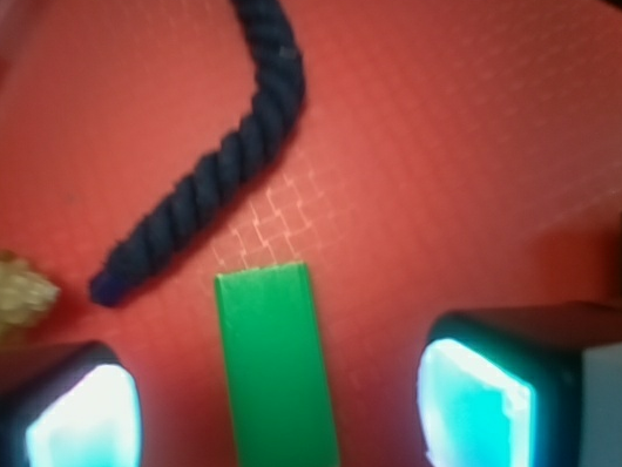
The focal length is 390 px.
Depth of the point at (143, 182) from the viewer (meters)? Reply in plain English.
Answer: From the viewpoint of this photo, the point at (143, 182) is 0.139 m away.
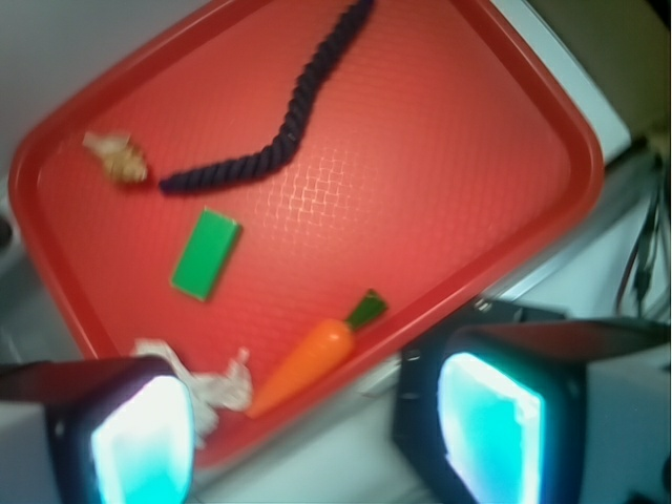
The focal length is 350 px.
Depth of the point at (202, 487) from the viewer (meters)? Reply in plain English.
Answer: From the viewpoint of this photo, the point at (202, 487) is 0.252 m away.
